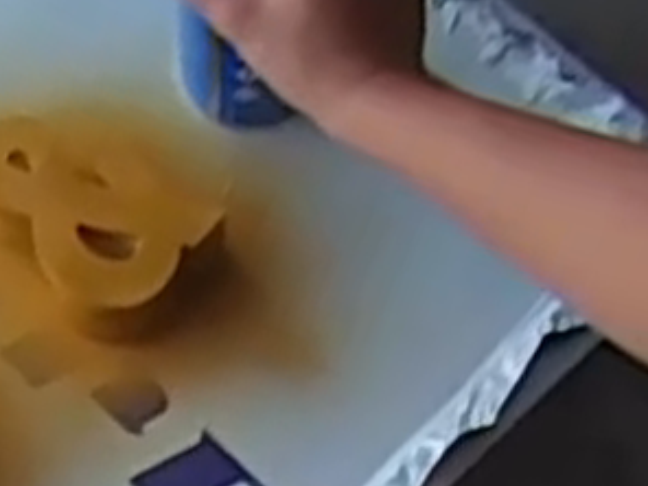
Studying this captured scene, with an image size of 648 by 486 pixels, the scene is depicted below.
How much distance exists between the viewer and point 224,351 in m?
0.78

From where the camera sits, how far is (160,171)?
0.78 m

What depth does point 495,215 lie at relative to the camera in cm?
62.3

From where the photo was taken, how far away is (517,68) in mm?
835

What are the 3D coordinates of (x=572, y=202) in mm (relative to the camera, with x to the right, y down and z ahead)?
(86, -14, 589)

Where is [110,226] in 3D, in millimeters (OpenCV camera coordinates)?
(-97, -8, 749)

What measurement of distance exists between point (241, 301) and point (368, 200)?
8.1 centimetres

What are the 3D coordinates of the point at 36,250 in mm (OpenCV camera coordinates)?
(-133, 3, 761)

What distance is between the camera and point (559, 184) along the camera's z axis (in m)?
0.60

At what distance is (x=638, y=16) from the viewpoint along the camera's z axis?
992 mm

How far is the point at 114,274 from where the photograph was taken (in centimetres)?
73.0

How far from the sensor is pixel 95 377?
75.8 cm

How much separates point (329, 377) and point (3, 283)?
158mm

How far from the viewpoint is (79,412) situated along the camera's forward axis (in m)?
0.75

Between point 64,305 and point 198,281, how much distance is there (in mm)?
66
